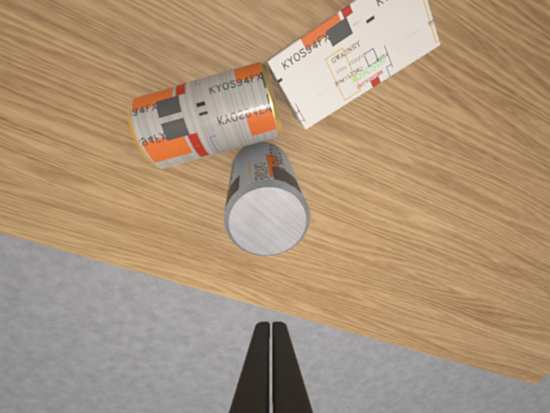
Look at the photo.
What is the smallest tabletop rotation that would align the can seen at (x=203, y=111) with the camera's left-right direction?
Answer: 14 degrees.
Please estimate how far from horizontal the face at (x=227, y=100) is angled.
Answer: 22 degrees.
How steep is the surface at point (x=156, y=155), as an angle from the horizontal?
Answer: 26 degrees.
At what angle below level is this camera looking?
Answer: 63 degrees.
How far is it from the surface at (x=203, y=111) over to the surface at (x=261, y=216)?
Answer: 9.8 centimeters.
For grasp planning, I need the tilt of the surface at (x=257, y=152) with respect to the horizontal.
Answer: 90 degrees.
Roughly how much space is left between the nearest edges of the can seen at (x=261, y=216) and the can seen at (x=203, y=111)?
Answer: 0.6 centimeters.
